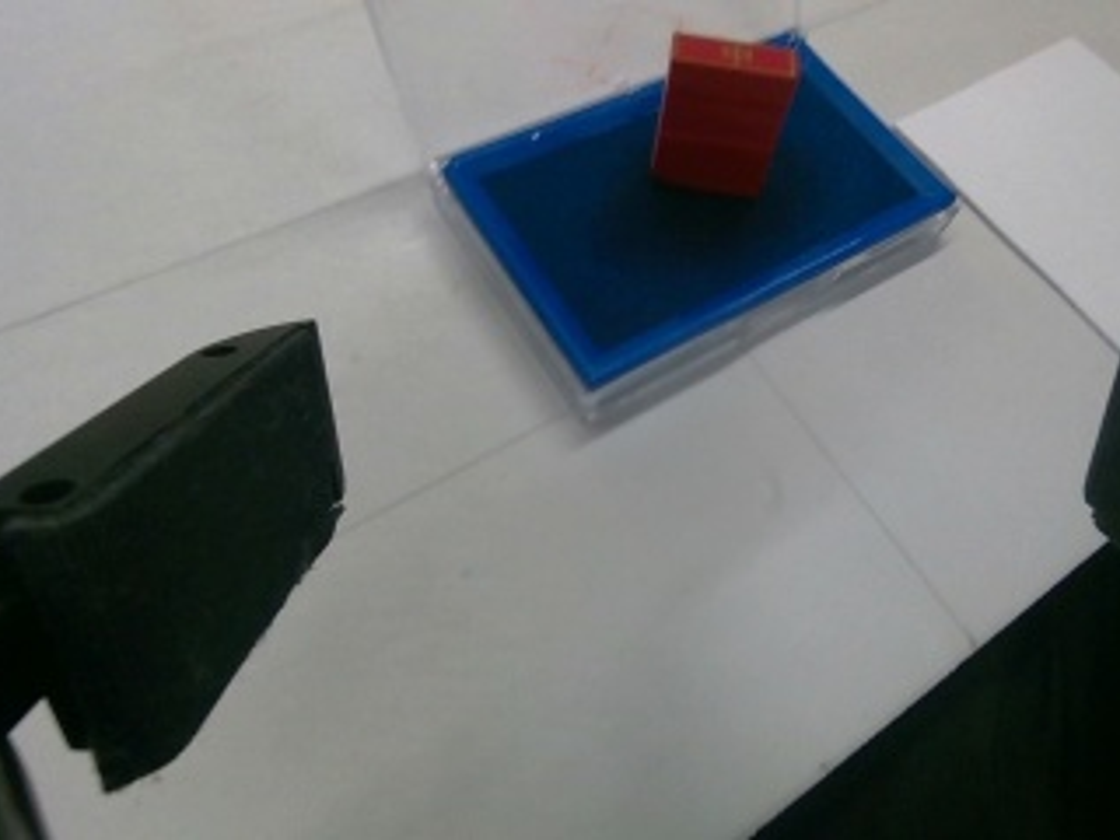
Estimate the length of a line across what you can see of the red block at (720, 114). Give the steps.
Actual size ≈ 3.2 cm
Endpoints: (662, 104), (783, 125)
Size in pixels = √((783 - 662)² + (125 - 104)²) = 123 px
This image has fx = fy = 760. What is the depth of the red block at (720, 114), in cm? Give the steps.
Distance = focal length × actual size / size in pixels = 760 × 3.2 / 123 = 19.8 cm
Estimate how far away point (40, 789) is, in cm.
15.1
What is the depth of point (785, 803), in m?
0.165
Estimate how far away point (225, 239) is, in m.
0.213
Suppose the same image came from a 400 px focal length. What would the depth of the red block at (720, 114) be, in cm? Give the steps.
Distance = focal length × actual size / size in pixels = 400 × 3.2 / 123 = 10.4 cm
